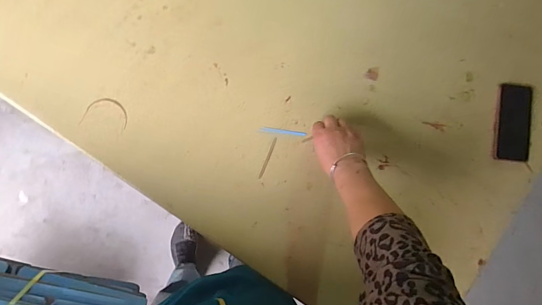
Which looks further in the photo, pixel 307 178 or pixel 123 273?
pixel 123 273

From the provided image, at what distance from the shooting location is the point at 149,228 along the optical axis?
4.301 feet

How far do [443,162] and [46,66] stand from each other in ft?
2.678

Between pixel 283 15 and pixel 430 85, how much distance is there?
345 millimetres

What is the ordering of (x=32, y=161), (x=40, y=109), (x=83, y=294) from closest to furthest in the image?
(x=83, y=294)
(x=40, y=109)
(x=32, y=161)

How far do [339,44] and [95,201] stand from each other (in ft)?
3.598

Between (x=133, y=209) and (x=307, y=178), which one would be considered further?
(x=133, y=209)

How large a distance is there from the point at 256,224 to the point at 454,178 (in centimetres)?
42.7

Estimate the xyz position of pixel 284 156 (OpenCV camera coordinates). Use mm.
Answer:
(27, 8, 671)

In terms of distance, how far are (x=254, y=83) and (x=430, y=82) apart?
38.0 cm

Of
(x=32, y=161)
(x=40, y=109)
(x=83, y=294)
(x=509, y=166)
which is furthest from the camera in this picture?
(x=32, y=161)

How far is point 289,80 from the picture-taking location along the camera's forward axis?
0.681 metres

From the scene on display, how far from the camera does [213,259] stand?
4.511 ft

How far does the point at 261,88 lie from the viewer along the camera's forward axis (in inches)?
26.57

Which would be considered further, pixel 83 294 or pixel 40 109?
pixel 40 109

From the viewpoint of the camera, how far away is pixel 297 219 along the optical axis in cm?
66.6

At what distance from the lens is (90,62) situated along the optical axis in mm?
645

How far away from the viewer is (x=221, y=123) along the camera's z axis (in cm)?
66.9

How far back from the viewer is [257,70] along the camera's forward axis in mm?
676

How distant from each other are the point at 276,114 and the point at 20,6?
20.73 inches

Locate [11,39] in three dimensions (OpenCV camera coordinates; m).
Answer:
(-0.489, -0.213, 0.632)

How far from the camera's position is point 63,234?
126.8cm

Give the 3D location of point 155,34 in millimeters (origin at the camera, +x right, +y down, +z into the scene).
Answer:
(-225, -229, 657)
